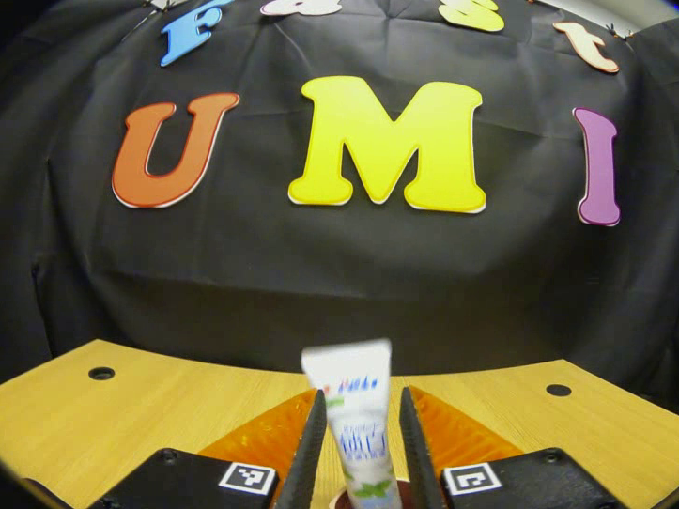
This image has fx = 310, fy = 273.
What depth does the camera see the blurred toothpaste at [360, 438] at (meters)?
0.120
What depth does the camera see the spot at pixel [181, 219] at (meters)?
0.456
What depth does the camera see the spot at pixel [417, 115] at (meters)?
0.457
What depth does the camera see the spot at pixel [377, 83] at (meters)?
0.466
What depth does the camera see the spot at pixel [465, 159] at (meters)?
0.451
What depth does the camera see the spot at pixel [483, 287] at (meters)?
0.450
